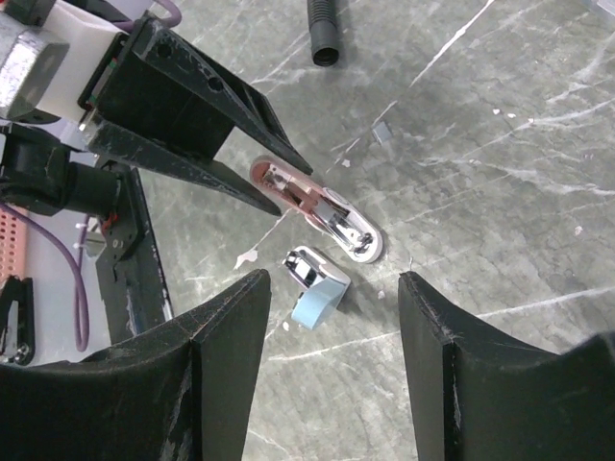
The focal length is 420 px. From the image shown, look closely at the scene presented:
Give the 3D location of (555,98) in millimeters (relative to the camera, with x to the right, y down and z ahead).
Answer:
(150, -80, 236)

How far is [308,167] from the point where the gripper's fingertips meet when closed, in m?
0.144

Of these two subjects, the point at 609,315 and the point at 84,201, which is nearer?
the point at 609,315

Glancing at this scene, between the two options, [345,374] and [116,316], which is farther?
[116,316]

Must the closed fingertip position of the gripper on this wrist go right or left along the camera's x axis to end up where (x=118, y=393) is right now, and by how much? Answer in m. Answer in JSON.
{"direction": "left", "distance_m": 0.033}

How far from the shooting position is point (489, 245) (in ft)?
0.810

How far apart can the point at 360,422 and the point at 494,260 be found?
0.467 ft

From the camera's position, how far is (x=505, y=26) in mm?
267

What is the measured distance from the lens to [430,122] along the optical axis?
11.49 inches

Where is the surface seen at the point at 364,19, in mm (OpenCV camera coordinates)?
(50, -183, 357)

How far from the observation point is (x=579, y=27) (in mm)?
234

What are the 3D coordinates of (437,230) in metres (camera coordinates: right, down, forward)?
(0.087, 0.000, 0.272)

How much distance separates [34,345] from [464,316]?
2.559 feet

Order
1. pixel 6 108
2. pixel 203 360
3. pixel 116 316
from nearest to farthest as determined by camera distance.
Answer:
pixel 203 360 → pixel 6 108 → pixel 116 316

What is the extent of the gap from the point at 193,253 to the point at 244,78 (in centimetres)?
19.7

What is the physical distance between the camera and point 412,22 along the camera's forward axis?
1.053 ft

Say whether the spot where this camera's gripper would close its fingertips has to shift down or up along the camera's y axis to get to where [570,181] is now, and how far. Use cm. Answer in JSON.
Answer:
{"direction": "up", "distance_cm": 4.6}

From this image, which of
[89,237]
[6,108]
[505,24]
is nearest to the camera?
[6,108]

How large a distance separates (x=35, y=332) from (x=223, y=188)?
1.988ft

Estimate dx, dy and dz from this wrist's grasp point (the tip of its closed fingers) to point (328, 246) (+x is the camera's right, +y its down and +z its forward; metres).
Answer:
(0.008, -0.005, 0.185)

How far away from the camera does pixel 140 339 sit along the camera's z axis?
0.094 metres

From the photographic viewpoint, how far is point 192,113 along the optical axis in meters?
0.278

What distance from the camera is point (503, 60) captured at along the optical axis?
10.38 inches

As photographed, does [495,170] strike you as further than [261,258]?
No

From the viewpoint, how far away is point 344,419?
29.3cm

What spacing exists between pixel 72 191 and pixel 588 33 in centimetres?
55.2

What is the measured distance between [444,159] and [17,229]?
2.713 ft
